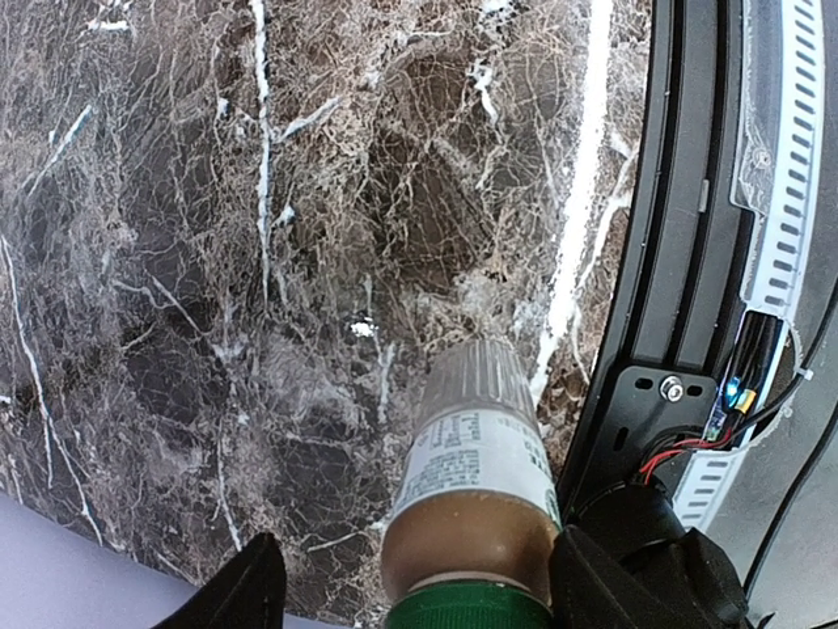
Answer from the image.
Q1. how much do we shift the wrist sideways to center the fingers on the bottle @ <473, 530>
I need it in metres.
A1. From here, 0.013 m right.

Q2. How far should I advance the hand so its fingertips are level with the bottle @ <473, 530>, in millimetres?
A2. Approximately 8 mm.

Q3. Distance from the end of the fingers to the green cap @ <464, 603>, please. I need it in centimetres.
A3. The fingertips are 1.6 cm from the green cap @ <464, 603>.

